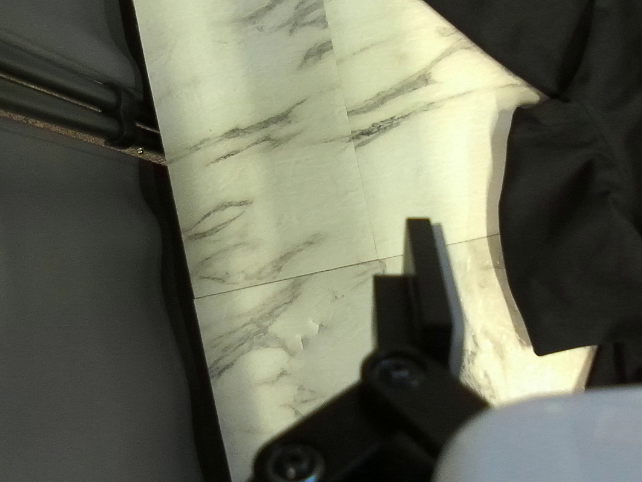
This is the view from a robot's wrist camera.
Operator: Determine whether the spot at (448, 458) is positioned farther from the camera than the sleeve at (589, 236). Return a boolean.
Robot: False
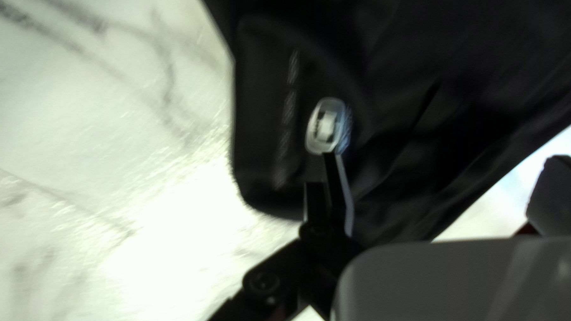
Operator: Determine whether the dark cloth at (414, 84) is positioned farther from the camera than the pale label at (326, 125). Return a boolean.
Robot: True
